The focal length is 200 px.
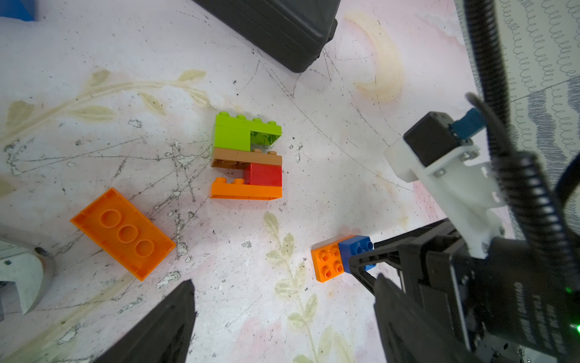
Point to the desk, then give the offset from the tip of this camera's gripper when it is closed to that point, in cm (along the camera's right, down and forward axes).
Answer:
(329, 103), offset (6.0, -14.4, 18.4)

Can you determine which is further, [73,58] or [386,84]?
[386,84]

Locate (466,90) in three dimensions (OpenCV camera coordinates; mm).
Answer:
(409, -182, 459)

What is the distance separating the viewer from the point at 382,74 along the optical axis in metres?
0.34

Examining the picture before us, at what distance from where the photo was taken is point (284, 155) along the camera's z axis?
0.24 meters

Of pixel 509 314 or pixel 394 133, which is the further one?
pixel 394 133

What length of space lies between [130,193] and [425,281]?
0.751 ft

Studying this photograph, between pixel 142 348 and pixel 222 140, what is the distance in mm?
141

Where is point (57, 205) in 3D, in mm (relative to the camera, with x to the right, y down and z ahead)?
(-170, 20, 151)

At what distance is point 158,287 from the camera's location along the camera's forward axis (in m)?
0.17

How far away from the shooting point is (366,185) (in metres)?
0.28

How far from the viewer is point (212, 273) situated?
0.609 ft

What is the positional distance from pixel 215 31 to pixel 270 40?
2.43 inches

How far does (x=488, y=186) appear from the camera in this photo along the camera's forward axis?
13.1 centimetres

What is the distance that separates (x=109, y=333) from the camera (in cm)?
15.1

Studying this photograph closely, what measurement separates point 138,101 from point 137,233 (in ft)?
0.36

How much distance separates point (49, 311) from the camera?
0.14m

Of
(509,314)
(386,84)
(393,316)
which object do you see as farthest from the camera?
(386,84)
